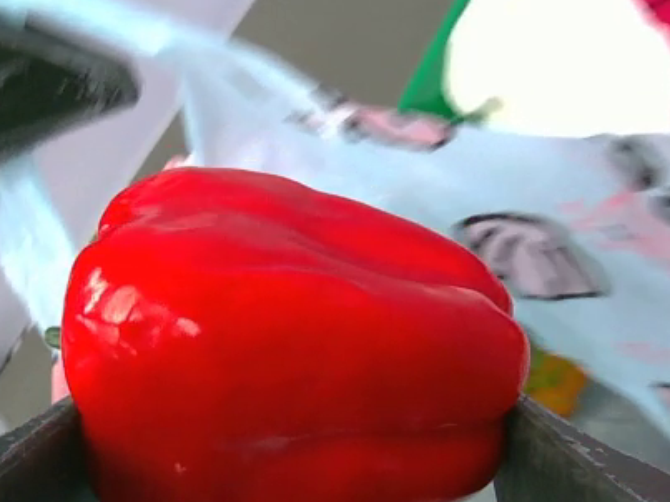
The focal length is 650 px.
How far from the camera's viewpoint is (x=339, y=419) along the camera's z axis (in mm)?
110

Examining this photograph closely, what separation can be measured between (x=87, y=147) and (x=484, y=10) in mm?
493

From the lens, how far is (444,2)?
0.630 meters

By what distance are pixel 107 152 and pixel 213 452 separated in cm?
76.1

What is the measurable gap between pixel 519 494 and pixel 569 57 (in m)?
0.429

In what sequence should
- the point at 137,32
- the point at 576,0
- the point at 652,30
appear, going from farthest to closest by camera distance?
1. the point at 576,0
2. the point at 652,30
3. the point at 137,32

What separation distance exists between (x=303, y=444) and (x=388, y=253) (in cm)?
4.4

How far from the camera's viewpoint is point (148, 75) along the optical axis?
80.8 centimetres

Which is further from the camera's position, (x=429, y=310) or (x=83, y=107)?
(x=83, y=107)

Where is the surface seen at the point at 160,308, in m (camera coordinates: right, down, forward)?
(-0.028, 0.009, 0.104)

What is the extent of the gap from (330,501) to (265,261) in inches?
1.72

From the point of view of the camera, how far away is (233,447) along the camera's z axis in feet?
0.351

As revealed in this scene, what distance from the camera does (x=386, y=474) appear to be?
114 mm

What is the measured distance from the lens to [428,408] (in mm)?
116

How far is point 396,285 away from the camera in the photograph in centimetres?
12.1

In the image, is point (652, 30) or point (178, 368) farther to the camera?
point (652, 30)

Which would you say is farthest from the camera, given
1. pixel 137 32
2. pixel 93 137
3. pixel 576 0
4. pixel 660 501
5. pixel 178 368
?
pixel 93 137

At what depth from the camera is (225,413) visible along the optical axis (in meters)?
0.105

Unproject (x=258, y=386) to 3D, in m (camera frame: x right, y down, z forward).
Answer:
(-0.013, 0.022, 0.105)

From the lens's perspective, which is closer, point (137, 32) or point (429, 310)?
point (429, 310)

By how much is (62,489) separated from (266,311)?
0.048m

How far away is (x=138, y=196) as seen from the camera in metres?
0.132

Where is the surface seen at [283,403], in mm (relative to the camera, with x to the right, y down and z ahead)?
(-9, 25, 107)
